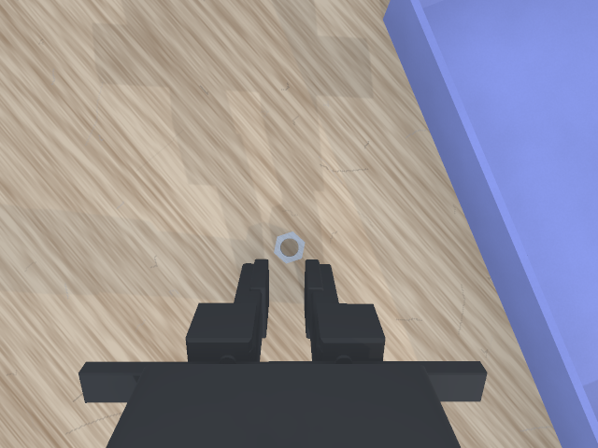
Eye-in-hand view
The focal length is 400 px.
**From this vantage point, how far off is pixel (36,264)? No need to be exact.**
7 inches

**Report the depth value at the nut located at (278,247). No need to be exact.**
7 inches

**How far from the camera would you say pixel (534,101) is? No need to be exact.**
7 inches

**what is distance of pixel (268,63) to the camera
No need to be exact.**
8 inches

